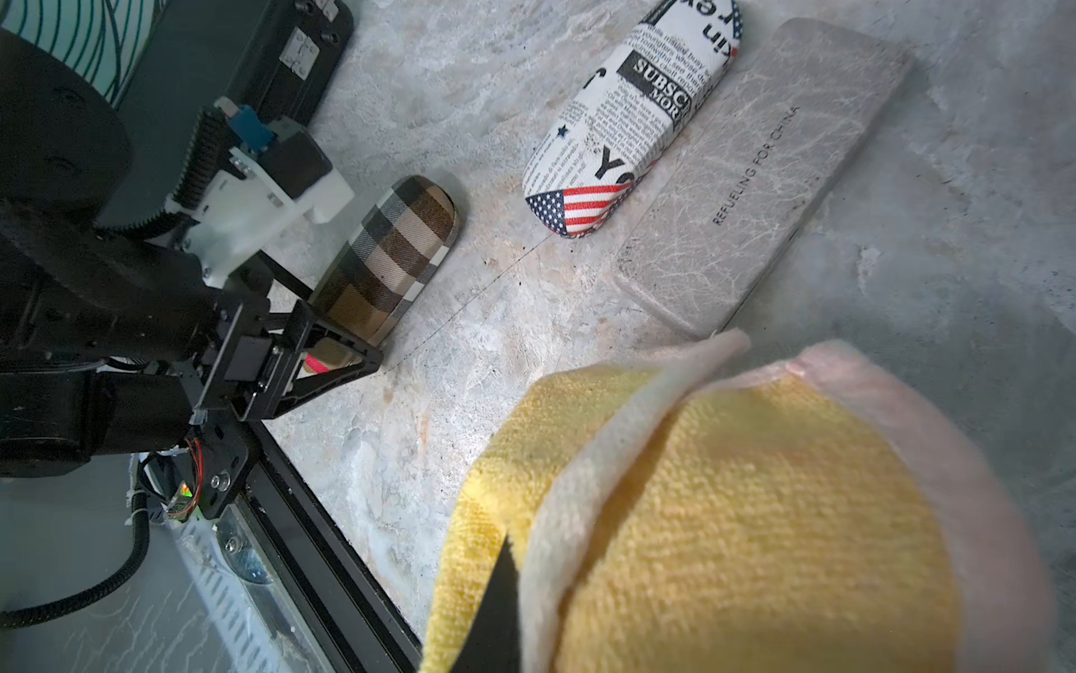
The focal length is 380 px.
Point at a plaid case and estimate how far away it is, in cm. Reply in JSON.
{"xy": [388, 256], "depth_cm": 27.5}
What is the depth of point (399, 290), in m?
0.281
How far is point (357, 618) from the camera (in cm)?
26.6
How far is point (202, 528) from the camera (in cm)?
33.8
